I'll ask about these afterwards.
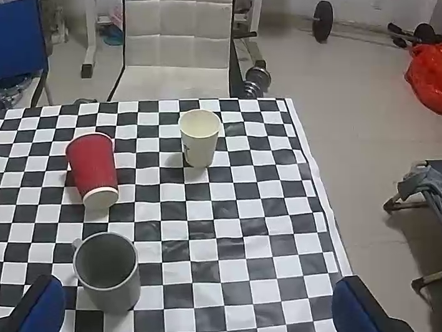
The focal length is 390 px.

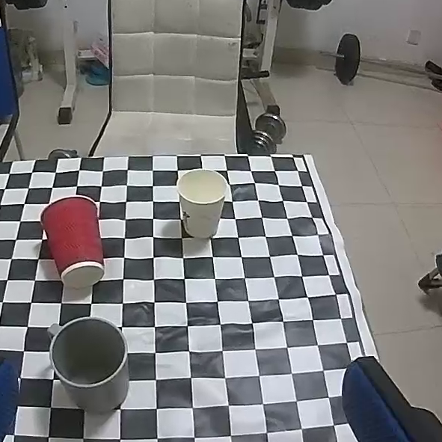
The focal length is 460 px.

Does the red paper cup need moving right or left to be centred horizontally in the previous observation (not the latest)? right
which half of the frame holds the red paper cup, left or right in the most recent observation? left
